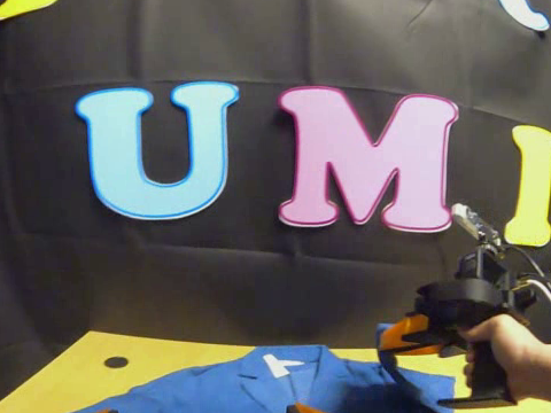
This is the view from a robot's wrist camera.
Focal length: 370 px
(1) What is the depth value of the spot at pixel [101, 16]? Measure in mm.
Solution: around 671 mm
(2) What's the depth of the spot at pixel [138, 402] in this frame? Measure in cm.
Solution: around 49.4 cm
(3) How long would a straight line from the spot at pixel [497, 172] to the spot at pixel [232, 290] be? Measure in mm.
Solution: around 682 mm
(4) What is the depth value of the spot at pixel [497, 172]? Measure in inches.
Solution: around 28.9 in
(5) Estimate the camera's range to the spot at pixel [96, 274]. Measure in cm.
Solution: around 76.5 cm
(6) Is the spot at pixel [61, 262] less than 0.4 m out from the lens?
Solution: nope
